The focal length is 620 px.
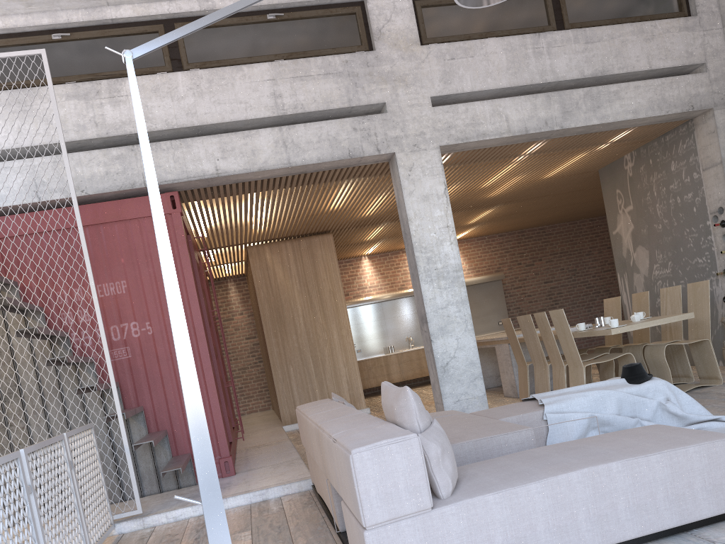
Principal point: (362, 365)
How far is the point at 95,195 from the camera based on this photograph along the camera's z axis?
21.0ft

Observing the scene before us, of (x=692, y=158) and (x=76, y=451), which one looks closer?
(x=76, y=451)

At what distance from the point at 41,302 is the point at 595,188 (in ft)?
32.1

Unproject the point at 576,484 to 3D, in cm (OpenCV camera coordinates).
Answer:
(102, 57, 295)

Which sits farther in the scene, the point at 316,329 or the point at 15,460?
the point at 316,329

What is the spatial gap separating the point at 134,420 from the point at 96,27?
4.08 metres

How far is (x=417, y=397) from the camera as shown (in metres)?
3.14

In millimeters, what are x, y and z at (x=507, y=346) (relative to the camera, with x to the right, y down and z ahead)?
(2129, -286, 9085)

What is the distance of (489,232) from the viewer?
49.3 feet

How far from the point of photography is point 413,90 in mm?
6969

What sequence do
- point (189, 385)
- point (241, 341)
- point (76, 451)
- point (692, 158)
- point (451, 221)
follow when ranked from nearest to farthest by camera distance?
point (189, 385), point (76, 451), point (451, 221), point (692, 158), point (241, 341)

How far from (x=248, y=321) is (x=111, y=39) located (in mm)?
8264

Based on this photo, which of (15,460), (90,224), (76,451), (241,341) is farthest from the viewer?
(241,341)

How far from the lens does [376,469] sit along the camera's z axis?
2.77m

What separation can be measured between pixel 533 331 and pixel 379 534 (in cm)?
546

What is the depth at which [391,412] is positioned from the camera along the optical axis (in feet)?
10.7

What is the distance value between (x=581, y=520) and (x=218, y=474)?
4.56 m

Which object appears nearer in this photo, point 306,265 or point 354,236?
point 306,265

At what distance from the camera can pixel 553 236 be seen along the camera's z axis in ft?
51.9

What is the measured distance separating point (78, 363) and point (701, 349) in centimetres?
684

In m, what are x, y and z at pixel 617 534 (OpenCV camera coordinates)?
(1.23, 0.81, 2.99)

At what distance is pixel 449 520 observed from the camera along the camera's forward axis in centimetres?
283

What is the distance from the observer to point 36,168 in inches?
246
